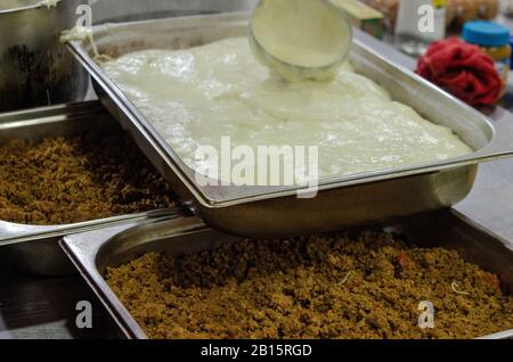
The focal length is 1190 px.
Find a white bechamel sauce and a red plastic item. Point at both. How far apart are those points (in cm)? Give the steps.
White bechamel sauce: pixel (276, 109), depth: about 143.2 cm
Red plastic item: pixel (462, 71), depth: about 166.4 cm
Gap in the image plane: about 27.2 cm
Depth gap = 166.4 - 143.2 = 23.2 cm
Total distance = sqrt(gap in the image plane^2 + depth gap^2) = sqrt(27.2^2 + 23.2^2) = 35.8 cm
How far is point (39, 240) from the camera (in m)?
1.238
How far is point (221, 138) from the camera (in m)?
1.361
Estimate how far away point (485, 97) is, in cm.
166.4
